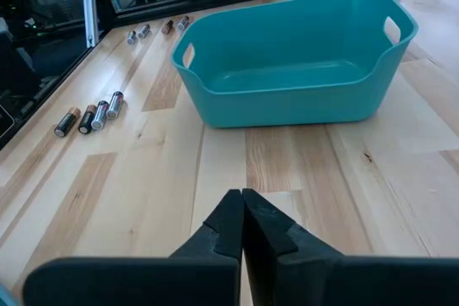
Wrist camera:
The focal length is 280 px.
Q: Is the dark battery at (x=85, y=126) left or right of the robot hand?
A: left
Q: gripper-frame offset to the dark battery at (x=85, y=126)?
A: left: 170 mm; down: 29 mm; forward: 236 mm
